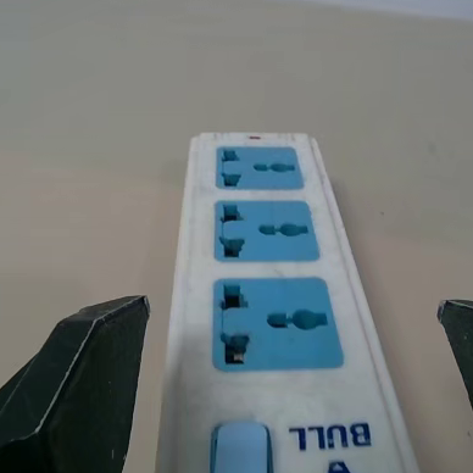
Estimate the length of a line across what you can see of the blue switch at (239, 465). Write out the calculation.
Real size ≈ 1.3 cm
Edge pixels: (210, 465), (272, 465)
Apparent size = 272 - 210 = 62 px
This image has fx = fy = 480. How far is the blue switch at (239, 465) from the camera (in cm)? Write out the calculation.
Distance = focal length · real size / apparent size = 480 · 1.3 / 62 = 10.1 cm
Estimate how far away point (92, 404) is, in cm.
6.9
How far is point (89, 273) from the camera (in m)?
0.179
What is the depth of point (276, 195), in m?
0.171
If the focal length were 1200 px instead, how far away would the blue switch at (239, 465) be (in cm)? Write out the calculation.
Distance = focal length · real size / apparent size = 1200 · 1.3 / 62 = 25.2 cm
